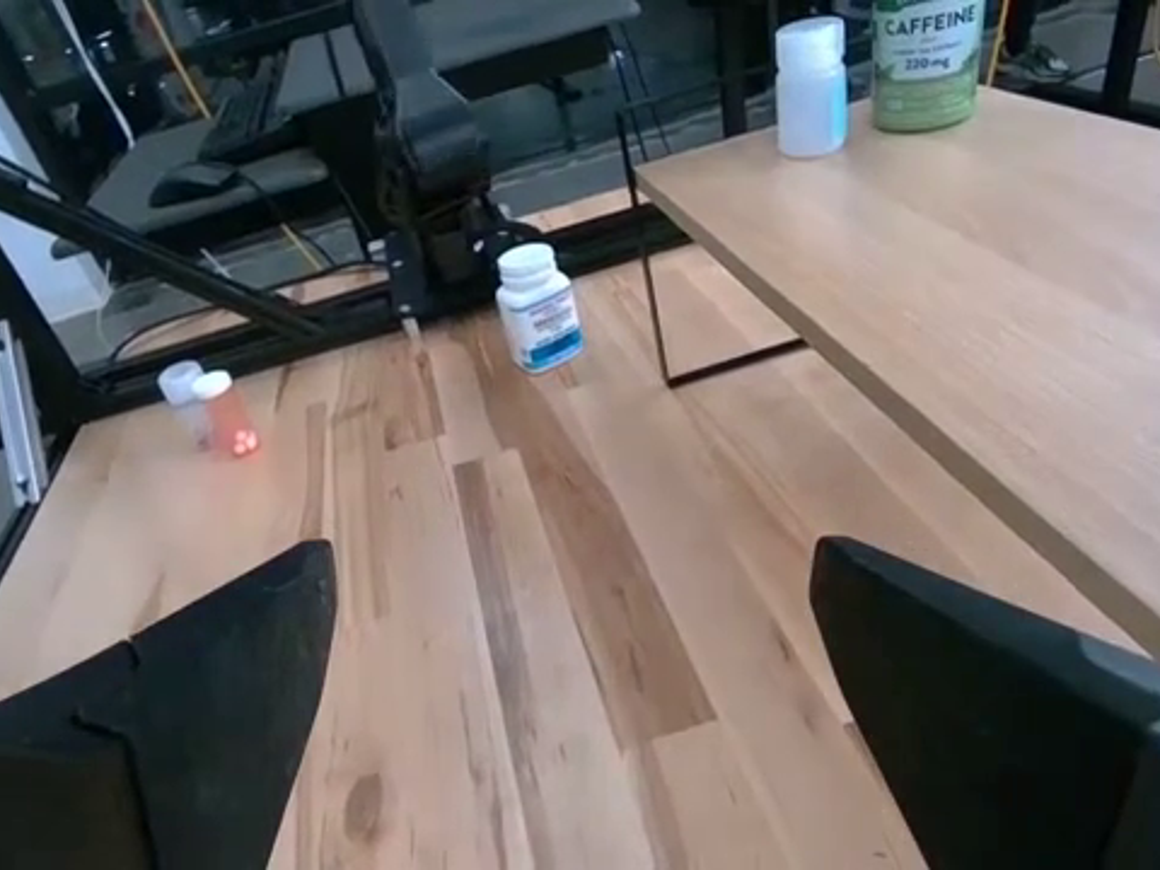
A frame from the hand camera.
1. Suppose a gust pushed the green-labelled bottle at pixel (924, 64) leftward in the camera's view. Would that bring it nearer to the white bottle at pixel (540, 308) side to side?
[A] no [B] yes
B
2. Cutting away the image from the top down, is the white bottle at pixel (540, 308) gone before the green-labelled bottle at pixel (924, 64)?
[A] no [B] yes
A
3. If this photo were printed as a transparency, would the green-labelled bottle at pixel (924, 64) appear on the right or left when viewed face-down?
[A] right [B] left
B
